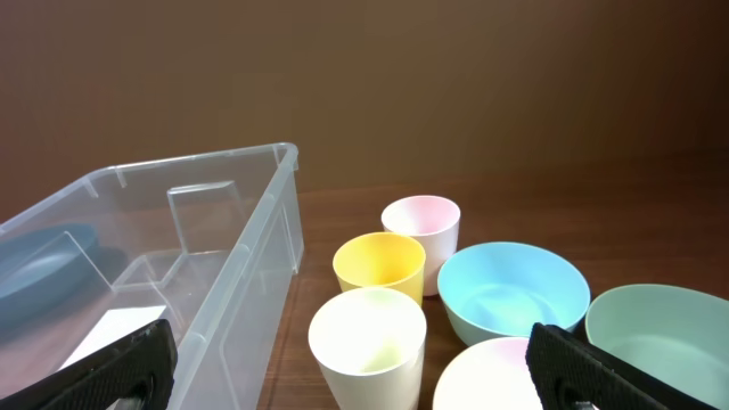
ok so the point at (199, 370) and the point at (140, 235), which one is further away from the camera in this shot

the point at (140, 235)

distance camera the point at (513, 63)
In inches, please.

20.9 inches

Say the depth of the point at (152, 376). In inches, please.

3.3 inches

